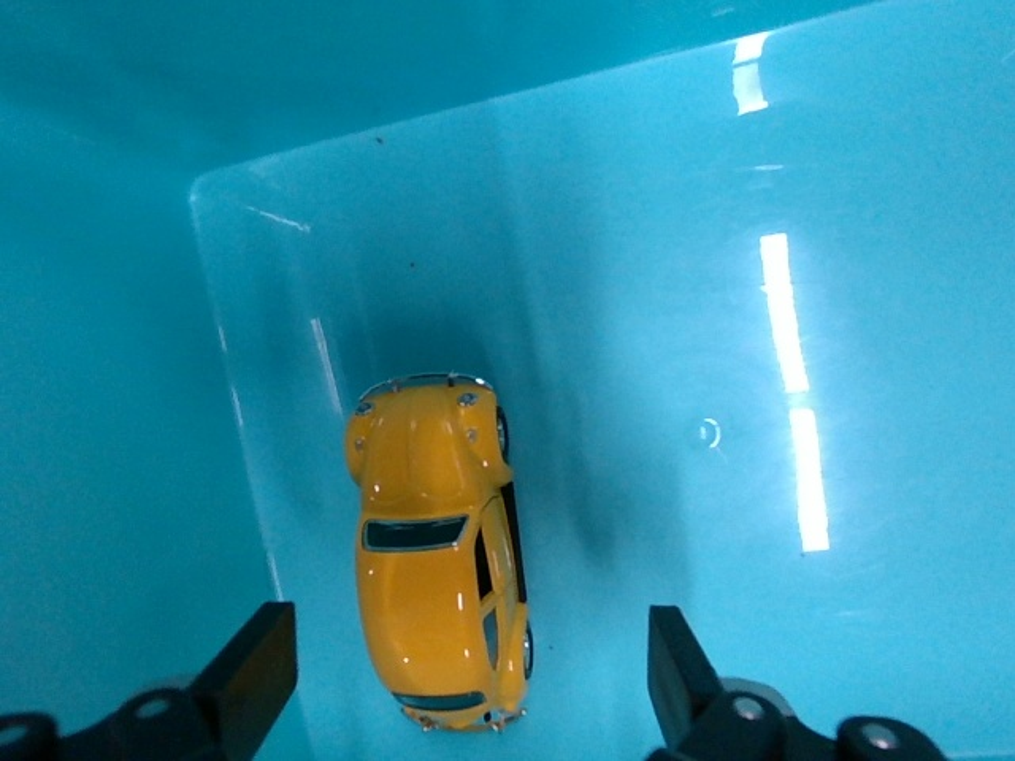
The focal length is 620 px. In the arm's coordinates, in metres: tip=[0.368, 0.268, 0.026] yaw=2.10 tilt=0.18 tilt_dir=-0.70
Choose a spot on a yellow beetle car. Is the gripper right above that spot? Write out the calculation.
Yellow beetle car: at (438, 543)
Going straight down, the gripper lands at: (473, 619)
Gap right in the picture ≈ -0.004 m
Gap up in the picture ≈ 0.028 m
Picture right, in the arm's axes = (cos(yaw), sin(yaw)) = (cos(2.10), sin(2.10)) = (-0.505, 0.863)
Picture up, in the arm's axes = (-sin(yaw), cos(yaw)) = (-0.863, -0.505)
Move = gap right * picture right + gap up * picture up = -0.004 * (-0.505, 0.863) + 0.028 * (-0.863, -0.505) = (-0.022, -0.018) m
New position = tip + move = (0.368, 0.268) + (-0.022, -0.018) = (0.346, 0.250) m
Length of the move = sqrt((-0.022)^2 + (-0.018)^2) = 0.028 m
Lined up (within 0.02 m)? 0.028 >= 0.02, so no
